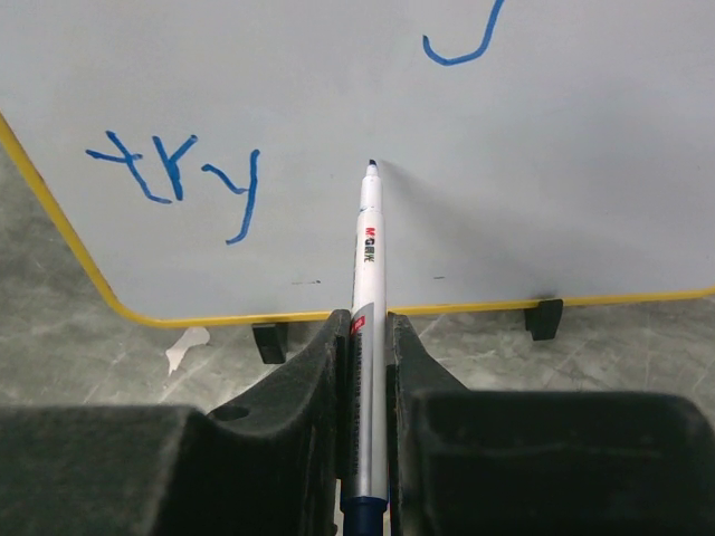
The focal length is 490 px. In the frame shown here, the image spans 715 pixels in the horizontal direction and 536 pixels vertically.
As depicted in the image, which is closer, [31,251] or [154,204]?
[154,204]

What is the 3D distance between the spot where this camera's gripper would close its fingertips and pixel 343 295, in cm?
11.3

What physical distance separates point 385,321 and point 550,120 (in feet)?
0.375

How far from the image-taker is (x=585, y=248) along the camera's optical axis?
0.239 meters

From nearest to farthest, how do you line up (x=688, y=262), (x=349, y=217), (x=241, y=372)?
(x=349, y=217) < (x=688, y=262) < (x=241, y=372)

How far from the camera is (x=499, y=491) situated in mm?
31

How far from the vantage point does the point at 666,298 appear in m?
0.267

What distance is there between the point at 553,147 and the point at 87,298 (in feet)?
0.921

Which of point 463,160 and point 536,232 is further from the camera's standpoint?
point 536,232

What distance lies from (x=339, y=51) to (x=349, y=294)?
12.8 cm

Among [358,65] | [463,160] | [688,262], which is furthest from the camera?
[688,262]

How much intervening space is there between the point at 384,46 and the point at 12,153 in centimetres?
15.3

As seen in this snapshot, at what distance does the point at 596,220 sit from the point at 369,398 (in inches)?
6.61

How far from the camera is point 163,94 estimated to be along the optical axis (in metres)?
0.183

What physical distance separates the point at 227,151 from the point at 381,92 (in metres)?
0.067

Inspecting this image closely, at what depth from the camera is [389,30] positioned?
166 mm

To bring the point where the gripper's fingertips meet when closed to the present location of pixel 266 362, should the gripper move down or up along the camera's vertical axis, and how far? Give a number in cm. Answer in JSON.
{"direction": "down", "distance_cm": 3.6}

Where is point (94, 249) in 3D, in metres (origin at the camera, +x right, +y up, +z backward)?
(-0.124, 0.009, -0.238)

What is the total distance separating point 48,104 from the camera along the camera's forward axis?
0.613 feet

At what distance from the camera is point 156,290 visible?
0.847ft

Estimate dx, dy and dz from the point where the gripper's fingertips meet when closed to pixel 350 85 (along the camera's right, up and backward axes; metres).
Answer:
(-0.008, 0.086, -0.031)

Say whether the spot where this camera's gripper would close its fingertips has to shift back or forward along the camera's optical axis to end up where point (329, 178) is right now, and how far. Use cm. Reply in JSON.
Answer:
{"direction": "forward", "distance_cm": 6.0}

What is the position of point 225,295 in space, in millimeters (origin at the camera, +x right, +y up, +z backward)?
(-69, -14, -261)

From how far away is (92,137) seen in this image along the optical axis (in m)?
0.196

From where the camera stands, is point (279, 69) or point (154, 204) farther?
point (154, 204)

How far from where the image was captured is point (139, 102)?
186 mm

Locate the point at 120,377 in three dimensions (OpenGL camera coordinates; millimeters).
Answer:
(-143, -67, -303)
